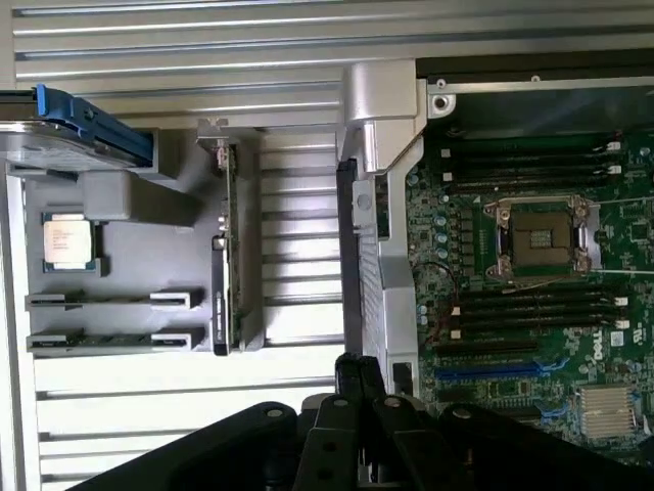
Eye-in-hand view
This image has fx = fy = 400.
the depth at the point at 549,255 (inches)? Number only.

14.1

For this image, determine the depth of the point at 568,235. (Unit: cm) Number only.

35.9

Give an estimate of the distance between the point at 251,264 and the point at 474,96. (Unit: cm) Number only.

23.6

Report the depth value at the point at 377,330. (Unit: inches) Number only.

9.3

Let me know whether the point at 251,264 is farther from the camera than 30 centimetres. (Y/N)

Y.

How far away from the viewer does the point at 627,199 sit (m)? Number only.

0.357

